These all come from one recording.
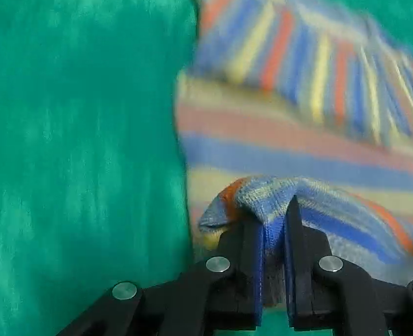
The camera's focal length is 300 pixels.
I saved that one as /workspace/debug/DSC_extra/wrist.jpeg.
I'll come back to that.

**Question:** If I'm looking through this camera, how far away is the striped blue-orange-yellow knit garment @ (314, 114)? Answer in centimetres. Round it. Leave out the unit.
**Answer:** 27

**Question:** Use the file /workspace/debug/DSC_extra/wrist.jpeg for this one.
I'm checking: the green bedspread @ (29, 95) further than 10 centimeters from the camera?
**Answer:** Yep.

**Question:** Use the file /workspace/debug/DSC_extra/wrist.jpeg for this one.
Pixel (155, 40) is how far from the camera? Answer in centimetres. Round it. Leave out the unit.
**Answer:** 23

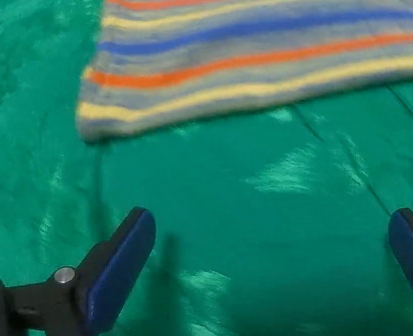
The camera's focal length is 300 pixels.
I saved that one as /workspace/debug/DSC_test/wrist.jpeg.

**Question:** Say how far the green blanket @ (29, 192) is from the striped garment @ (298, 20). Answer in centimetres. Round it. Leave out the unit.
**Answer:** 22

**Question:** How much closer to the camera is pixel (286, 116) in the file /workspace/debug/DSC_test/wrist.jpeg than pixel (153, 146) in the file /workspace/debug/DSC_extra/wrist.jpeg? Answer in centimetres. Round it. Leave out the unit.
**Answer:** 4

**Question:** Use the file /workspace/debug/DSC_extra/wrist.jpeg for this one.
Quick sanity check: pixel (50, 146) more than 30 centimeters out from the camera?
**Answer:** Nope.

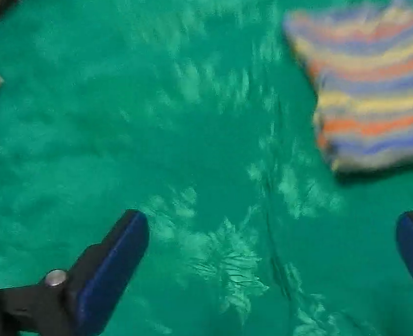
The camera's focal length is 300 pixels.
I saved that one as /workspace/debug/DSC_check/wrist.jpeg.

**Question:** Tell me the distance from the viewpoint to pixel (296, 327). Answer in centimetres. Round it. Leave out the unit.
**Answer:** 18

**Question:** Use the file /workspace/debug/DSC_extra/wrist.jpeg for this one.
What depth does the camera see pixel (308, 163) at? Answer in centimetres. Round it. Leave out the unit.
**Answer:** 24

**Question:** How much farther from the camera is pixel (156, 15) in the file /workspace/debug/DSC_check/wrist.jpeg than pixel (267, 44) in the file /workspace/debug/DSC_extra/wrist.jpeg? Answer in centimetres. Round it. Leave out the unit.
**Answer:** 22

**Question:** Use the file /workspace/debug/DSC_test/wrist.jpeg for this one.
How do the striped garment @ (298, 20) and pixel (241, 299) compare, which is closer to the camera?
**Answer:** pixel (241, 299)

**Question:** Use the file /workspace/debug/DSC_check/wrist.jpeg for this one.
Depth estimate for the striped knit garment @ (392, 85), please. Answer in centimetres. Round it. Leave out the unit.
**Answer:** 26

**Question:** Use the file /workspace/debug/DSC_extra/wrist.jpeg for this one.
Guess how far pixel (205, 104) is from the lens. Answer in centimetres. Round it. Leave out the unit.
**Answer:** 23

